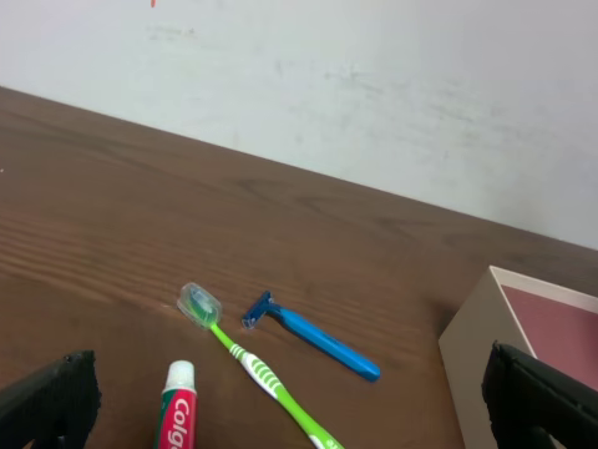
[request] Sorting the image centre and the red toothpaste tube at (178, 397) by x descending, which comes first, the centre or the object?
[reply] the centre
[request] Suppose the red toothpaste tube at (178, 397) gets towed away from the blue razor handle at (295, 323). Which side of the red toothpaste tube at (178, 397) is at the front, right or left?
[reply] left
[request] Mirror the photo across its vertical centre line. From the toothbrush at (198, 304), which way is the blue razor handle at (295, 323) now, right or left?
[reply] left
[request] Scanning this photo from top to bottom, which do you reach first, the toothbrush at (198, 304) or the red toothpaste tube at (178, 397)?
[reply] the toothbrush
